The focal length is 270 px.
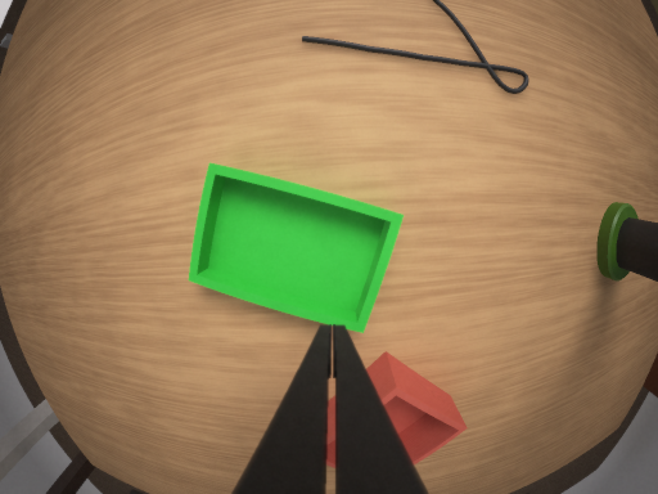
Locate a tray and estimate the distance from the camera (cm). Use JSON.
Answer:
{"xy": [292, 246], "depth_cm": 18.9}

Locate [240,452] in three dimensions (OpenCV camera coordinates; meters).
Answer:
(-0.107, 0.248, 0.243)

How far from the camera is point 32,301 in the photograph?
219 mm

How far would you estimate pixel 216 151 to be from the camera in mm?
179

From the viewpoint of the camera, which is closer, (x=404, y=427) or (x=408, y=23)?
(x=408, y=23)

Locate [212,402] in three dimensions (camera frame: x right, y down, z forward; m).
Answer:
(-0.121, 0.161, 0.226)

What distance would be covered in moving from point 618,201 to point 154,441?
684 millimetres

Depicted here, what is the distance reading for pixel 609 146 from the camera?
162 millimetres

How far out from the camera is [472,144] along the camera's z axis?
17.4cm

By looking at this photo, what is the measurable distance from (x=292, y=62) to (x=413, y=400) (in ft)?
0.867

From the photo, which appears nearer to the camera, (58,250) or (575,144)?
(575,144)

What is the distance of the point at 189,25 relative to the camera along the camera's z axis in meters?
0.156

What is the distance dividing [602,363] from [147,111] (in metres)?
0.636

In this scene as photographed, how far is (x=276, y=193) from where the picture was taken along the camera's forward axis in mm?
182

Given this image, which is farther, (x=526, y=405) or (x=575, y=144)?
(x=526, y=405)

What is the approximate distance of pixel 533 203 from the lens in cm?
18.0

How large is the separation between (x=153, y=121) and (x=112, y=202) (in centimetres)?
8.5

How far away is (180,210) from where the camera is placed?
0.619ft
